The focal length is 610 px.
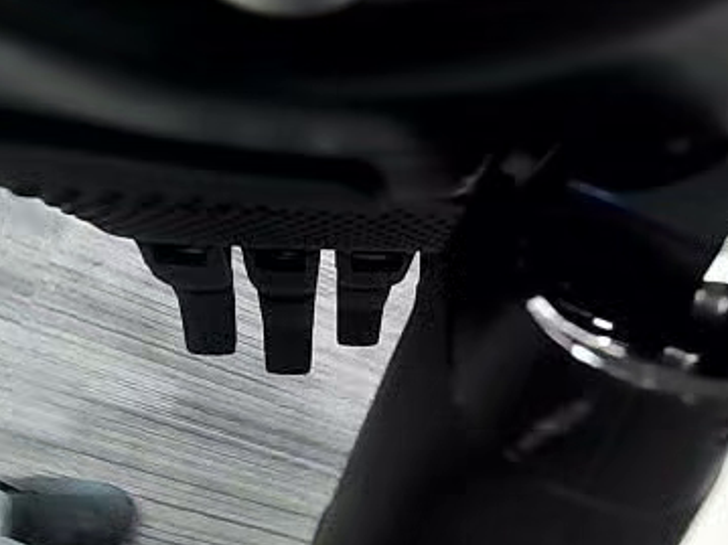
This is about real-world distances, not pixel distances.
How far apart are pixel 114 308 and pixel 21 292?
0.080 metres

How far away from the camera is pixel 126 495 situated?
0.537 metres

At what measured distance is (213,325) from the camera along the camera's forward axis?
141 mm

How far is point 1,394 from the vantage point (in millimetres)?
533

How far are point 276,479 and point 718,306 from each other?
0.565 metres

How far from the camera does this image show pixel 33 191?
0.073 meters

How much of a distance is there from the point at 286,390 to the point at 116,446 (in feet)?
0.550

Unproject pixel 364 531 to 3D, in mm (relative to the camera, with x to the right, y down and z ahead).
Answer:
(0, 37, 83)

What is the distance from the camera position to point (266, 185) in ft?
0.232

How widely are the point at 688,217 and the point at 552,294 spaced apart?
1.7cm

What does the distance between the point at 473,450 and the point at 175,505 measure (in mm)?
549

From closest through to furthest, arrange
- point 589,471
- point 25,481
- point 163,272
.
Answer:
point 589,471, point 163,272, point 25,481

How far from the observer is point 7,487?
19.24 inches

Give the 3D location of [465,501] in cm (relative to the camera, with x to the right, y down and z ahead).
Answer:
(1.2, 2.8, 7.2)

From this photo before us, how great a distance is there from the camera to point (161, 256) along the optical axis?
10.3 centimetres

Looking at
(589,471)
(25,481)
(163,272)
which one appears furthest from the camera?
(25,481)

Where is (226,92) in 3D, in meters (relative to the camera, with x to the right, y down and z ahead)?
(-0.012, -0.016, 0.058)

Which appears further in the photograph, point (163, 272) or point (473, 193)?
point (163, 272)

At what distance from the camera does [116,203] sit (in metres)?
0.075

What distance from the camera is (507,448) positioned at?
6.8 centimetres

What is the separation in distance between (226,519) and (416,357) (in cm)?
54.7

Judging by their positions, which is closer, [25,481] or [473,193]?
[473,193]
